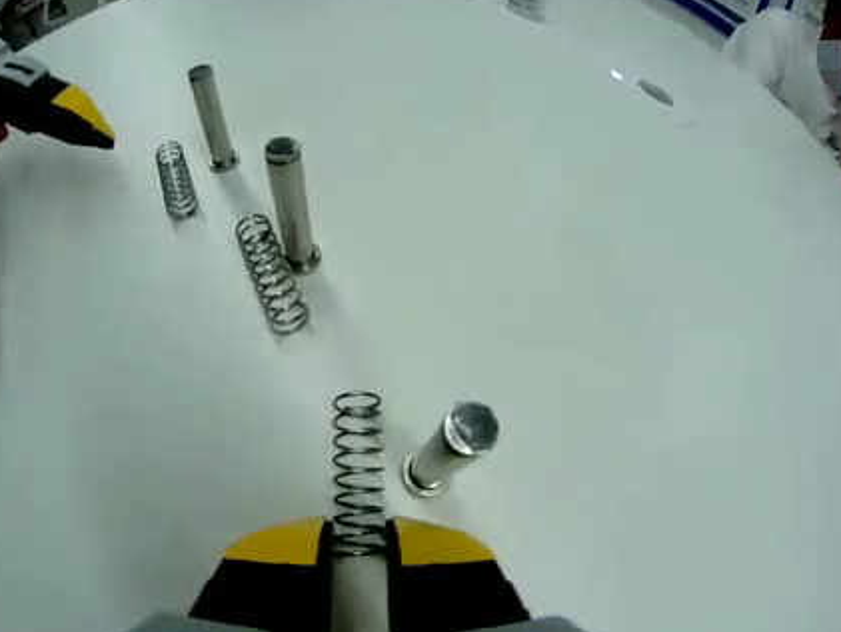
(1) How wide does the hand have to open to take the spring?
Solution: Around 1.6 centimeters.
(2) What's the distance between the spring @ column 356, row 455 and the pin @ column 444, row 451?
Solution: Around 5.5 centimeters.
